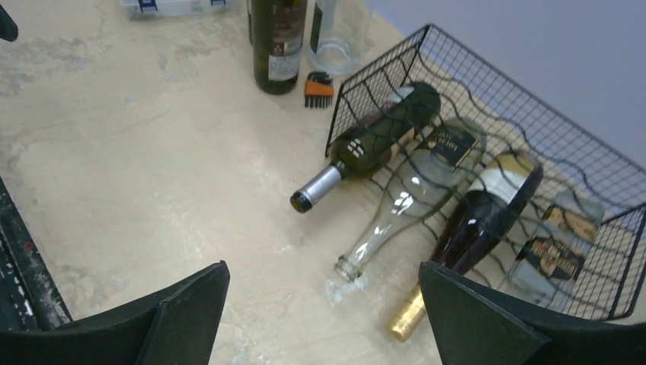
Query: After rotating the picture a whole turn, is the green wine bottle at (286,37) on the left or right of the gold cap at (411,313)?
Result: left
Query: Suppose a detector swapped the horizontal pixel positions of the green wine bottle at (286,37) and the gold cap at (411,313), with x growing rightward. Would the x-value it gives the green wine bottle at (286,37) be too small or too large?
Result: too large
